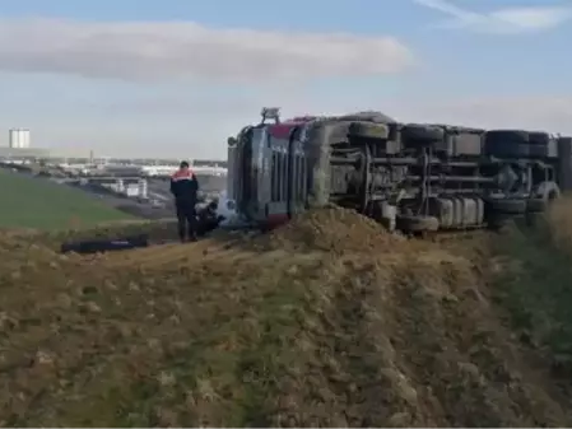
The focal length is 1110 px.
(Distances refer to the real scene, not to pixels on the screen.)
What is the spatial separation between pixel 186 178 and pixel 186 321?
33.7 feet

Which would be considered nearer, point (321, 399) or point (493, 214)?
point (321, 399)

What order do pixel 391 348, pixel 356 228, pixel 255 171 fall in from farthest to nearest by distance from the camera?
pixel 255 171 → pixel 356 228 → pixel 391 348

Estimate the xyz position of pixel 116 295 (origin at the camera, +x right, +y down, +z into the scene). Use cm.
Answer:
(-189, 91, 1246)

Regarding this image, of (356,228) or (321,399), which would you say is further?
(356,228)

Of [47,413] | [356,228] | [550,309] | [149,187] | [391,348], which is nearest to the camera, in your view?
[47,413]

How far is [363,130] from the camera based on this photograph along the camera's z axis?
1785 cm

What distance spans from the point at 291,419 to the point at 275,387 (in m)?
0.65

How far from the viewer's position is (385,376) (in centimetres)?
949

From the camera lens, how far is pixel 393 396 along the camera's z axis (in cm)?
908

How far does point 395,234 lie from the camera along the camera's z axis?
57.1ft

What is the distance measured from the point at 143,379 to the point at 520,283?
624 centimetres

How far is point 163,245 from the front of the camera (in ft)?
60.9

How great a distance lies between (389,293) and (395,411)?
12.9 feet

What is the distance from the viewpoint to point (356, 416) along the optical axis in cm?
878

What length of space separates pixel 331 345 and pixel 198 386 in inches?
70.7

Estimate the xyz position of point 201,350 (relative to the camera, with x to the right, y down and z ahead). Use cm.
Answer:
(-76, 123, 1004)

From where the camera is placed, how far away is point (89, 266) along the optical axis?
14.5m

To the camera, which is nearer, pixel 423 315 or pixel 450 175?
pixel 423 315

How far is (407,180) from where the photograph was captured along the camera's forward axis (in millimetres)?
18976

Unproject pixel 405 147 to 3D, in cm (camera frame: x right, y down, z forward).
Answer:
(206, -116, 1910)

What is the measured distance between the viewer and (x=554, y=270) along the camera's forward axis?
14932 mm

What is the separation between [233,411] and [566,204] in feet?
46.1
